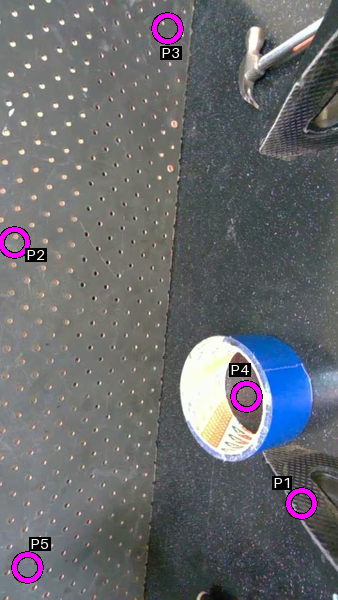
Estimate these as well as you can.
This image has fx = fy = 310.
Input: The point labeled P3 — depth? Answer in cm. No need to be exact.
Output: ~34 cm
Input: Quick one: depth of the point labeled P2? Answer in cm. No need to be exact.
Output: ~27 cm
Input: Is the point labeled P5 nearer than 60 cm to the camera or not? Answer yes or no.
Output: yes
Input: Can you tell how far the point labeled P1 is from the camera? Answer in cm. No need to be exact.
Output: ~7 cm
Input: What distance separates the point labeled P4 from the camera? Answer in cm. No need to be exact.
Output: ~27 cm
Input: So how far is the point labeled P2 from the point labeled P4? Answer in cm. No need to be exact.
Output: ~25 cm
